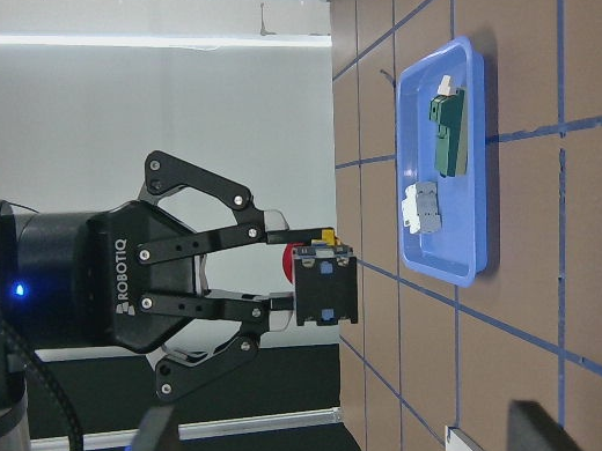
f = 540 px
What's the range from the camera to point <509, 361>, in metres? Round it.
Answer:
0.68 m
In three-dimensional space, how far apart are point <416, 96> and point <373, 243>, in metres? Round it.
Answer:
0.37 m
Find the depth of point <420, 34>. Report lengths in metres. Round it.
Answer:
0.90 m
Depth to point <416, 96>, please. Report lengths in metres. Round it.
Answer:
0.91 m
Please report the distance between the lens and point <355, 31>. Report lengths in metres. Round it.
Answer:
1.24 m
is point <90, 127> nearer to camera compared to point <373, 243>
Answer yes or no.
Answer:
no
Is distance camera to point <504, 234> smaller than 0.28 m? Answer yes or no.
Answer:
no
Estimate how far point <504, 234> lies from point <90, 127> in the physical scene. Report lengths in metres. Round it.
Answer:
2.17 m
